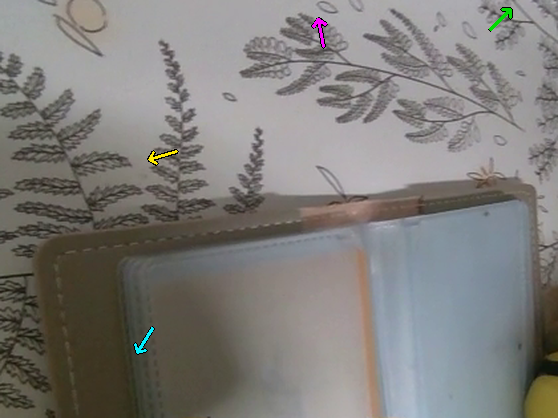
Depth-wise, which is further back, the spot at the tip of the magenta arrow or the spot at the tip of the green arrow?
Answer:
spot at the tip of the green arrow
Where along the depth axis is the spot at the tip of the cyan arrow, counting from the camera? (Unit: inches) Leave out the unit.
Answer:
3.9
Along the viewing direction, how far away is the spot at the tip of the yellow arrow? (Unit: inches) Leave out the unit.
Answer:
4.3
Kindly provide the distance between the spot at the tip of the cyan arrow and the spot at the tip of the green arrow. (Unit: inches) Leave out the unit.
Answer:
6.5
